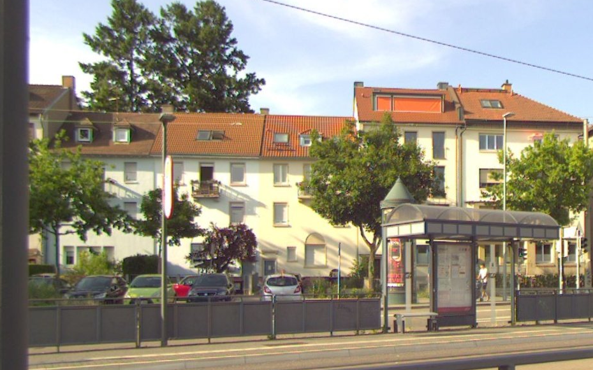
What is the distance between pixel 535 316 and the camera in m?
17.0

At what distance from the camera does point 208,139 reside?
50.4m

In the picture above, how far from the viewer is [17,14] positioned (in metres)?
1.59

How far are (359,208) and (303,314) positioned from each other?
955 inches

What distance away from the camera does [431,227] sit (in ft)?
45.6

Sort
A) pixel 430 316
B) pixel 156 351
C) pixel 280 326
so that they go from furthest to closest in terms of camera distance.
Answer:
pixel 430 316
pixel 280 326
pixel 156 351

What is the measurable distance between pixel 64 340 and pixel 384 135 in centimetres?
2872

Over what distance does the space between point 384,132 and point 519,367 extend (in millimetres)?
31274

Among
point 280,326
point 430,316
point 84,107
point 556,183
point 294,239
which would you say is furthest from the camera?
point 84,107

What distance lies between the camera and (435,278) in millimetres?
15803

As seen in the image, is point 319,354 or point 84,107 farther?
point 84,107

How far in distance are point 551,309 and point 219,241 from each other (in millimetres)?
29227

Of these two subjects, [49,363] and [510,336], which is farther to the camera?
[510,336]

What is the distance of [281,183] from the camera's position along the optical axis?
4918 centimetres

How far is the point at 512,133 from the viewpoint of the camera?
49.1m

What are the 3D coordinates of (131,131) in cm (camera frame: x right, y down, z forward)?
(-1250, -384, 5151)

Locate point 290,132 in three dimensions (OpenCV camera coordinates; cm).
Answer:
(-37, -403, 5163)

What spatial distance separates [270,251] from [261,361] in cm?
3804

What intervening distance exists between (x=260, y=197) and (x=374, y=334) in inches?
1430

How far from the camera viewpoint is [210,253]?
4241cm

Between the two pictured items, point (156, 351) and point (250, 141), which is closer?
point (156, 351)

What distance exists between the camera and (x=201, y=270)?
48.8 meters

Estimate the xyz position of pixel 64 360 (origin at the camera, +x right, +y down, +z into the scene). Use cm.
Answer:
(-354, 260, 1001)
